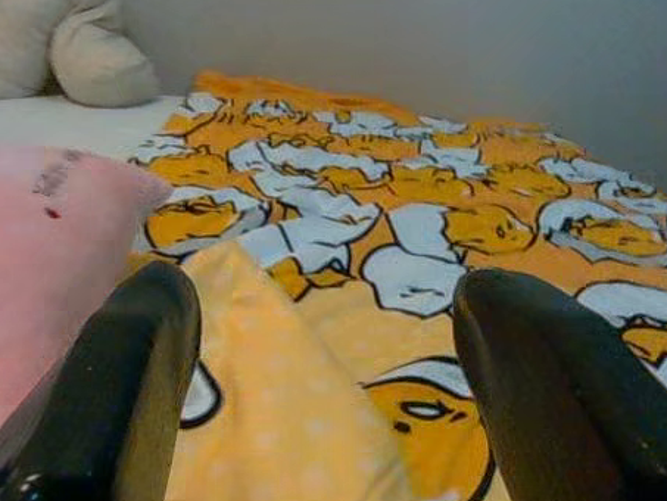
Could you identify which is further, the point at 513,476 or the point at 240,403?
the point at 240,403

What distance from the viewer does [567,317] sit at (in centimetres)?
8.4

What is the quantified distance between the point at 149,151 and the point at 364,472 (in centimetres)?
71.0

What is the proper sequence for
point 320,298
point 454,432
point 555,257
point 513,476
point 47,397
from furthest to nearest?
point 555,257 > point 320,298 > point 454,432 > point 513,476 > point 47,397

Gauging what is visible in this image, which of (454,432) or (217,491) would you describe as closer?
(217,491)

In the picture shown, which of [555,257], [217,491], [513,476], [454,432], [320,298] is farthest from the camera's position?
[555,257]

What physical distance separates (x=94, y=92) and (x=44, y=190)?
81.6cm

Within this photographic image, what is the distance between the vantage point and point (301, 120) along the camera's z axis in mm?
1111

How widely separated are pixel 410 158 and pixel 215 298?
0.621 meters

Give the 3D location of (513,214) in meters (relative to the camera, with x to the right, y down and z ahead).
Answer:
(0.221, -0.045, 0.774)

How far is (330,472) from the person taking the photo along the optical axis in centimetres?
27.9

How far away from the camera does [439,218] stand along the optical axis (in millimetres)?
725

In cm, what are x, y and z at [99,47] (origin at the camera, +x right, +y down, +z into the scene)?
(-44.9, -38.7, 110.3)

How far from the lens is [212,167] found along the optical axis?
83.0cm

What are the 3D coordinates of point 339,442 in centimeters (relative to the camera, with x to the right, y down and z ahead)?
(0.2, 9.3, 29.4)

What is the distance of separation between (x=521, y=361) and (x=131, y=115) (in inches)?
43.54

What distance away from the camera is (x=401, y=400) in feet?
1.300

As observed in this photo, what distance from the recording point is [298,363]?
1.128ft

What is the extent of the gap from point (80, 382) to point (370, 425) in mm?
260

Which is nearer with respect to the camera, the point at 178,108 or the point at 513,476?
the point at 513,476

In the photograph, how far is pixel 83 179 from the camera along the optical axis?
15.99 inches

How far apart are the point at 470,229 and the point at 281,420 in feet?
1.494

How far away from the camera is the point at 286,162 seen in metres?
0.878
